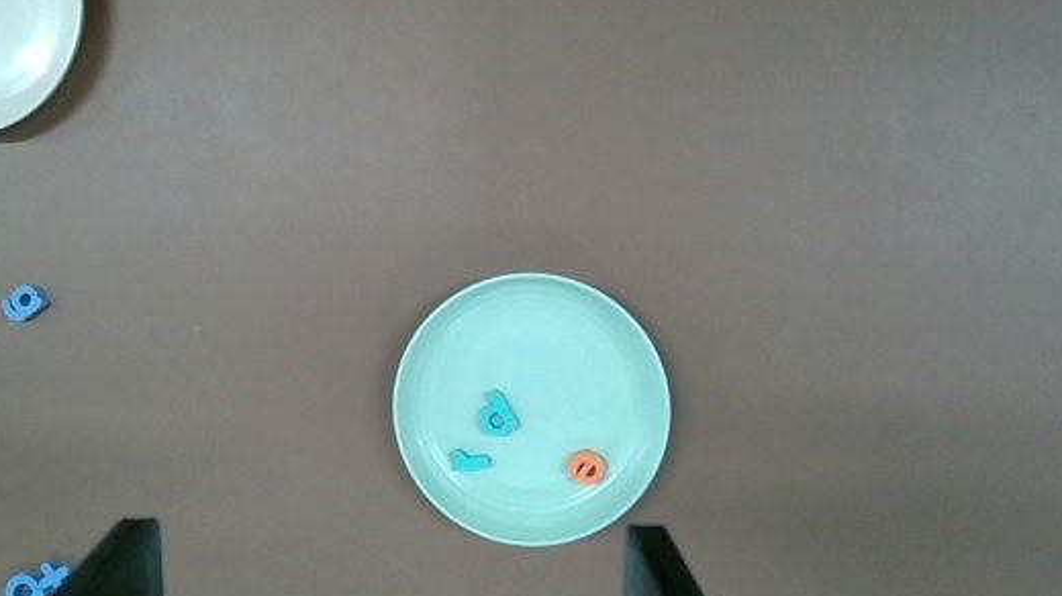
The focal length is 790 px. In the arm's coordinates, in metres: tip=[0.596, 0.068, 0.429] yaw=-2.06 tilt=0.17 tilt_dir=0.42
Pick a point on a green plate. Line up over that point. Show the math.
Green plate: pixel (570, 354)
Going straight down, the gripper lands at: (512, 327)
Gap right in the picture ≈ 0.043 m
Gap up in the picture ≈ -0.020 m
Picture right, in the arm's axes = (cos(yaw), sin(yaw)) = (cos(-2.06), sin(-2.06)) = (-0.470, -0.883)
Picture up, in the arm's axes = (-sin(yaw), cos(yaw)) = (0.883, -0.470)
Move = gap right × picture right + gap up × picture up = 0.043 × (-0.470, -0.883) + (-0.020) × (0.883, -0.470) = (-0.038, -0.029) m
Goal = tip + move = (0.596, 0.068) + (-0.038, -0.029) = (0.558, 0.039) m
Length of the move = √((-0.038)² + (-0.029)²) = 0.048 m
Already lined up (within 0.02 m)? 0.048 ≥ 0.02, so no
